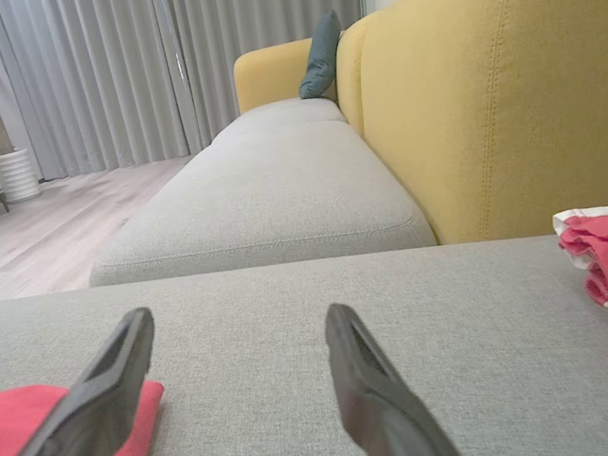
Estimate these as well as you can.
Need depth of the spot at 350,103 from the camera. Answer: about 185 centimeters
Need depth of the spot at 18,107 from the camera. Answer: about 374 centimeters
Need depth of the spot at 143,24 from the camera. Answer: about 356 centimeters
Need depth of the spot at 286,415 from the camera. Answer: about 24 centimeters
Need depth of the spot at 457,179 from the camera. Answer: about 62 centimeters
Need depth of the spot at 576,300 from the camera. Answer: about 33 centimeters
Could you estimate how far the spot at 111,142 is from the camera? Answer: about 386 centimeters
